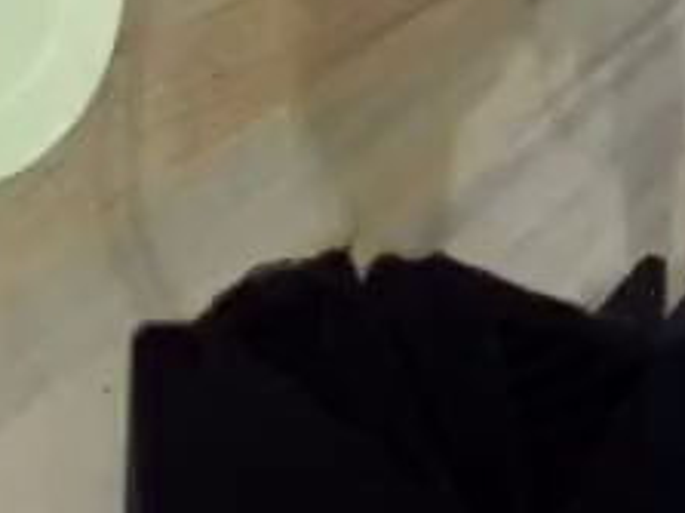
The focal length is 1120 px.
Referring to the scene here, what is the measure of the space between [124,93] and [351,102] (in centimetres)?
12.9

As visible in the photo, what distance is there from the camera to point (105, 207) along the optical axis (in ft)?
1.14

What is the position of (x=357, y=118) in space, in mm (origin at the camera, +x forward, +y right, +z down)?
(457, 5, -56)

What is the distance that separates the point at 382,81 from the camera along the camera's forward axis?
1.532 feet

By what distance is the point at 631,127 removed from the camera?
70.4cm

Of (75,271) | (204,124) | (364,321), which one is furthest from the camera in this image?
(204,124)

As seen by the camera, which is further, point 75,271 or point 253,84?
point 253,84

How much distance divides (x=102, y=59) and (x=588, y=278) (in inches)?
17.23

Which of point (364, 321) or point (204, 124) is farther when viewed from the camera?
point (204, 124)

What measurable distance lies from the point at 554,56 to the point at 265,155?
23.9 centimetres

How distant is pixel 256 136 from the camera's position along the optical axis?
40.4 centimetres

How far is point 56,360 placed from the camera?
1.121 ft

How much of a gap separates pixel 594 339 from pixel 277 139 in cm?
25.0

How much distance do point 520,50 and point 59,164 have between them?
300mm

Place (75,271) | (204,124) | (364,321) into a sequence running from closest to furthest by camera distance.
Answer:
(364,321) < (75,271) < (204,124)

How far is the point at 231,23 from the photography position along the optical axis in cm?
37.9

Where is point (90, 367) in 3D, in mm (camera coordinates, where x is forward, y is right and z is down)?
(356, -81, 36)

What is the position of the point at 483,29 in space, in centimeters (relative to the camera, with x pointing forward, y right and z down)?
(53.0, 6.2, -10.4)

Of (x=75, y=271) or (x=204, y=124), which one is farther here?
(x=204, y=124)

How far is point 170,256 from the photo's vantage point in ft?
1.24

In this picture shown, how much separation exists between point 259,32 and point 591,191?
0.33m

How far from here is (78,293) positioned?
34.4 centimetres

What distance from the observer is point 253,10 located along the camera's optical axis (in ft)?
1.27
